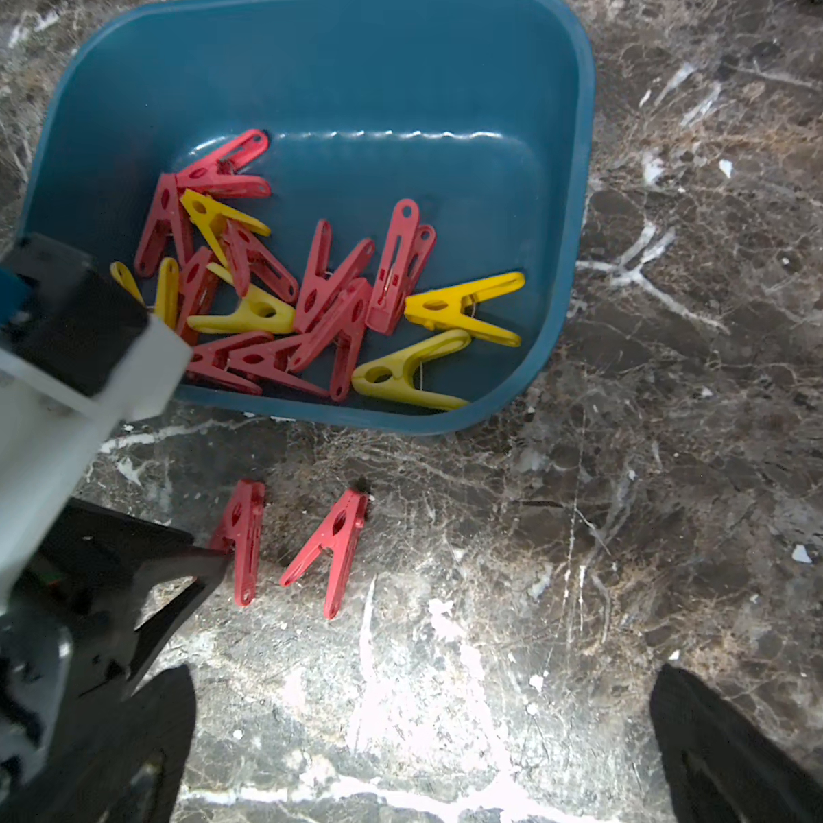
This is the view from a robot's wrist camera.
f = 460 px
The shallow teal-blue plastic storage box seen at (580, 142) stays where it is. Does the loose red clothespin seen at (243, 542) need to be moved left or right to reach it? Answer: Right.
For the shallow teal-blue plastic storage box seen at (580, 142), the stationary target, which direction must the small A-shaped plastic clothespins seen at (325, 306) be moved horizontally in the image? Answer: Right.
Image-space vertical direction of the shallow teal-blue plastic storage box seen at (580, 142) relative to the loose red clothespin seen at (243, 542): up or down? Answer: Up.
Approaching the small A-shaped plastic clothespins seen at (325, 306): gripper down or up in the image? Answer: Up.
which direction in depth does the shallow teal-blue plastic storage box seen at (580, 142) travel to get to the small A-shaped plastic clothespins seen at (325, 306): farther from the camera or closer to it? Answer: Farther.
